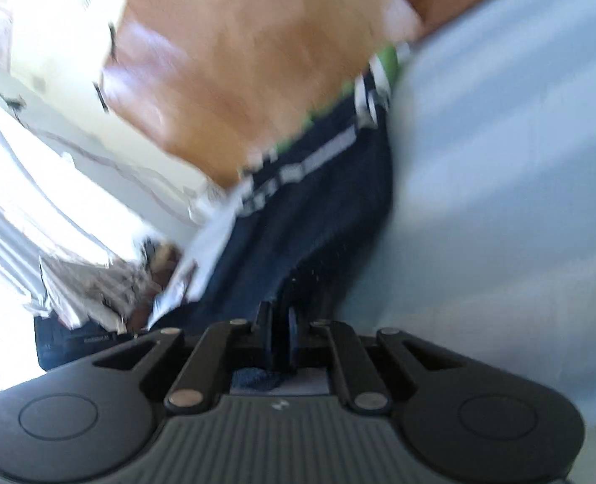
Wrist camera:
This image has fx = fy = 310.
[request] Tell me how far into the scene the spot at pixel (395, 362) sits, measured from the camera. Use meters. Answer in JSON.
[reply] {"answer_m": 0.072}
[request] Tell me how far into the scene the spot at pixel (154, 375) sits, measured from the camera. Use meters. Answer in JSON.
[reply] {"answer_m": 0.065}
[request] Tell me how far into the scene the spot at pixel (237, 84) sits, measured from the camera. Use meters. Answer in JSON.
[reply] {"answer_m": 0.570}
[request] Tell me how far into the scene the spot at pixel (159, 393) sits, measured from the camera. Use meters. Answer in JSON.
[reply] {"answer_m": 0.064}
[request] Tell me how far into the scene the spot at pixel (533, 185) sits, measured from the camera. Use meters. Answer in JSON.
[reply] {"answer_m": 0.132}
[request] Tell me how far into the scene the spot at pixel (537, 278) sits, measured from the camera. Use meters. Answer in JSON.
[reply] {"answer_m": 0.106}
